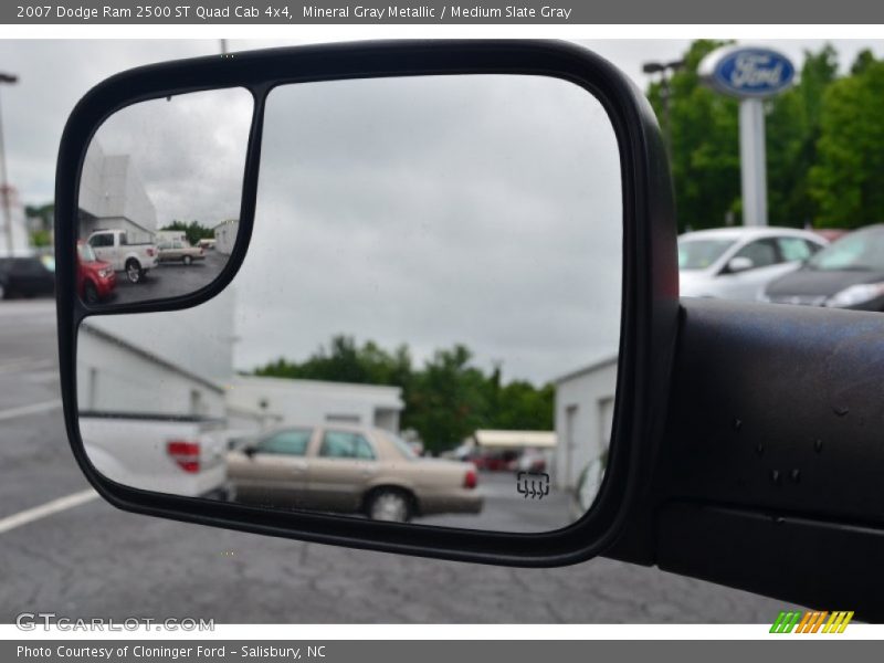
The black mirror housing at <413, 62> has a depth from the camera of 78.9 cm.
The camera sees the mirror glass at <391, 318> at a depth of 79.7 cm.
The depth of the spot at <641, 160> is 72.1 cm.
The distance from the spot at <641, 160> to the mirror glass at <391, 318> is 15.4 cm.
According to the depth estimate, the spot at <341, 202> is 81.3 cm from the camera.
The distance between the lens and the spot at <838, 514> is 72.9 cm.
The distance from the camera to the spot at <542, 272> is 76.2 cm.
